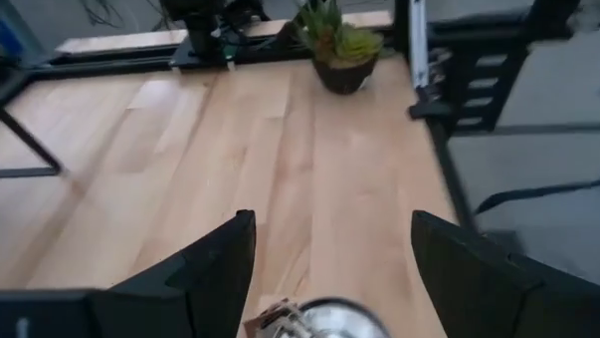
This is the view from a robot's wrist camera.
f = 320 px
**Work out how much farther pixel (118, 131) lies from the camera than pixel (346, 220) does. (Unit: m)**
about 0.167m

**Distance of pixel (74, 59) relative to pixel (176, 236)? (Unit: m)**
about 0.565m

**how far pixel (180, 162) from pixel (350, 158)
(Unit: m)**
about 0.231m

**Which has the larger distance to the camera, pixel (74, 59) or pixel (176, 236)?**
pixel (74, 59)

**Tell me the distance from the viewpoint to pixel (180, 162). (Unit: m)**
about 0.445m

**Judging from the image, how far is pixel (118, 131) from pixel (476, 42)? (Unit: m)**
about 0.621m

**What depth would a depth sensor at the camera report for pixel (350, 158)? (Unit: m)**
about 0.410m

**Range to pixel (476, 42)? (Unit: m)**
about 0.559m

